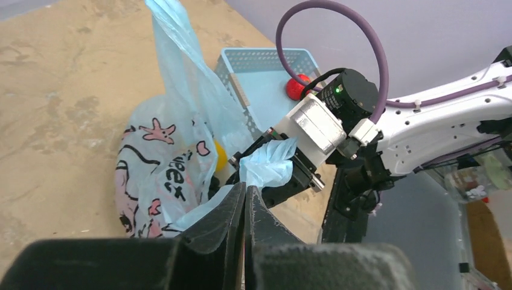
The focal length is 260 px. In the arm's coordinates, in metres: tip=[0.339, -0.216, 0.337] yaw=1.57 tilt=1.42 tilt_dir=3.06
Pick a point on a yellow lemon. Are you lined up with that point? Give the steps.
Yellow lemon: at (223, 157)
Going straight down, the gripper lands at: (152, 261)
Error right in the image ≈ 0.039 m
Error up in the image ≈ 0.110 m
Image right, in the arm's axes = (cos(yaw), sin(yaw)) = (cos(1.57), sin(1.57)) = (0.001, 1.000)
Image up, in the arm's axes = (-sin(yaw), cos(yaw)) = (-1.000, 0.001)
Move = error right * image right + error up * image up = 0.039 * (0.001, 1.000) + 0.110 * (-1.000, 0.001) = (-0.110, 0.039) m
Goal = tip + move = (0.339, -0.216) + (-0.110, 0.039) = (0.229, -0.177) m
Length of the move = sqrt((-0.110)^2 + 0.039^2) = 0.117 m
Lined up (within 0.02 m)? 0.117 >= 0.02, so no
